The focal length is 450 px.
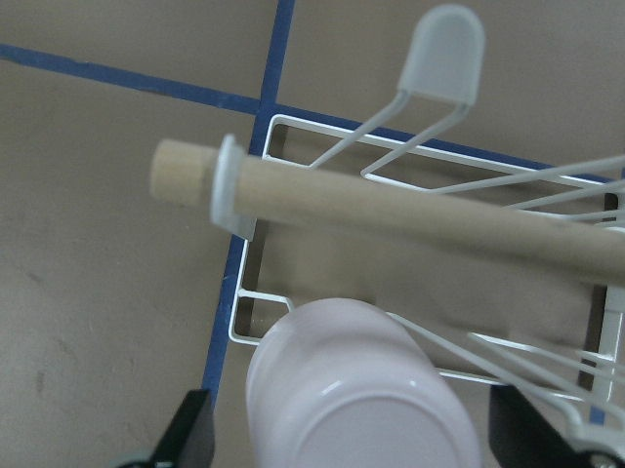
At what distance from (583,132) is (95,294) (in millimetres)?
316

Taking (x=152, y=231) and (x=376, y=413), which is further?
(x=152, y=231)

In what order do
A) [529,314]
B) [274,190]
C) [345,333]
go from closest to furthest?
1. [274,190]
2. [345,333]
3. [529,314]

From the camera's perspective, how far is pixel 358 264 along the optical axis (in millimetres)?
274

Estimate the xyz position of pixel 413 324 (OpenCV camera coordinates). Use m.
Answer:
(0.059, 0.054, 0.272)

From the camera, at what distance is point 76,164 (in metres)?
0.26

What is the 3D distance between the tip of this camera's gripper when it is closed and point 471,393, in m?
0.15

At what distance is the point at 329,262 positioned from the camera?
27.2 centimetres

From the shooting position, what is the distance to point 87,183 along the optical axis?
0.864ft

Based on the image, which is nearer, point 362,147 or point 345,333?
point 345,333

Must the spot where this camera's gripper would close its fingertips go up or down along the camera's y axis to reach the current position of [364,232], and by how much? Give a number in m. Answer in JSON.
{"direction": "up", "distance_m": 0.058}

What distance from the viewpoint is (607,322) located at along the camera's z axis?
0.28 metres

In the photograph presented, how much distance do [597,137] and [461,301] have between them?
0.14 m

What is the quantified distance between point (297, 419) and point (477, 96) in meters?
0.24

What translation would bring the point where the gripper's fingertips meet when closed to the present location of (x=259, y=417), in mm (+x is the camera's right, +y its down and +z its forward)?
(-27, -6, -33)

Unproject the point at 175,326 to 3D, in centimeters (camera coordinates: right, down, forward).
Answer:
(-8.0, 5.3, 26.3)

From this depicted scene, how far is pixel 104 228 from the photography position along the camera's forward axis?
0.862 feet

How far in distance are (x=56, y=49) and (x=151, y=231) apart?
4.81 inches

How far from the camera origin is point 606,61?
0.30 m

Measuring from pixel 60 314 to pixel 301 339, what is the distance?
0.594 feet

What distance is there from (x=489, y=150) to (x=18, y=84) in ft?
0.94

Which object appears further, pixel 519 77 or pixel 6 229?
pixel 519 77

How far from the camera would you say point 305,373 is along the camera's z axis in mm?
118

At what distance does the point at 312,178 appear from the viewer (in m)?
0.10

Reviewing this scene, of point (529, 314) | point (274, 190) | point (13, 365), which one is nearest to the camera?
point (274, 190)

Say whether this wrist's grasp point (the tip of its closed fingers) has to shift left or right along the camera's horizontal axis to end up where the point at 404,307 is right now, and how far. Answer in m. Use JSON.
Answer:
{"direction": "right", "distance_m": 0.043}

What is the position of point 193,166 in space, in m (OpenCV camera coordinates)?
(-0.025, -0.014, 0.095)
